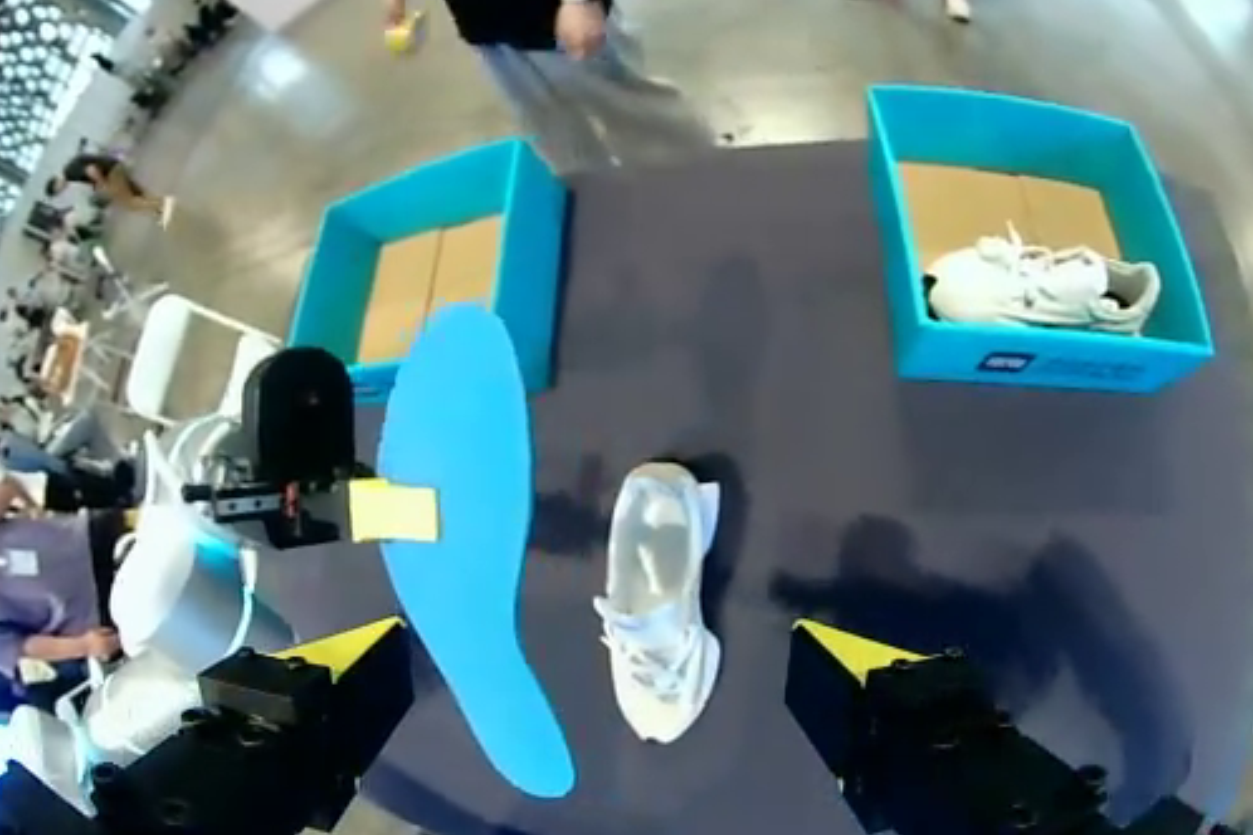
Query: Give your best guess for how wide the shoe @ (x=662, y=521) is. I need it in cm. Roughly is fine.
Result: Probably around 9 cm.
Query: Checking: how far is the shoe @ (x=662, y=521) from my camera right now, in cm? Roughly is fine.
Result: It's 53 cm away.
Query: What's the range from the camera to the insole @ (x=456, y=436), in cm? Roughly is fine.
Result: Roughly 21 cm.
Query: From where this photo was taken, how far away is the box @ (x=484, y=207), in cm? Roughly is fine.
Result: Its depth is about 72 cm.
